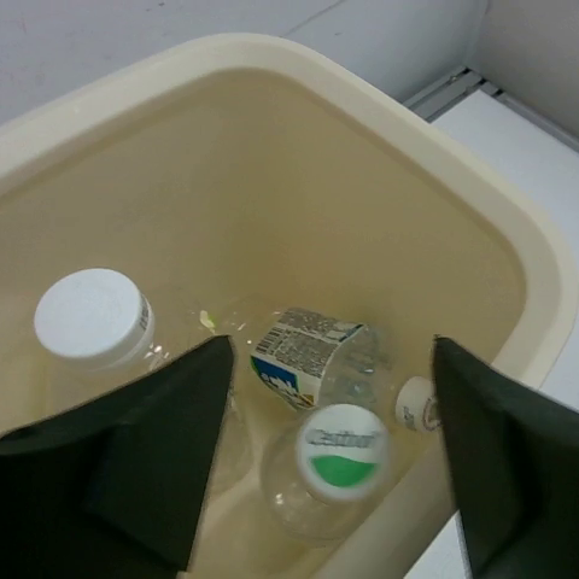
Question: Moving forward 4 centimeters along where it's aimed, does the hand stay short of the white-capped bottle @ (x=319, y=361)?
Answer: Yep

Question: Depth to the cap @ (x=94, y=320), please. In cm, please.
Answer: 17.7 centimeters

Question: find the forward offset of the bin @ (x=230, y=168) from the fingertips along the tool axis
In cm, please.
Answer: 13.0 centimeters

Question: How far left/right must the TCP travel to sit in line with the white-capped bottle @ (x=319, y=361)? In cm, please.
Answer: 1.2 centimeters to the left

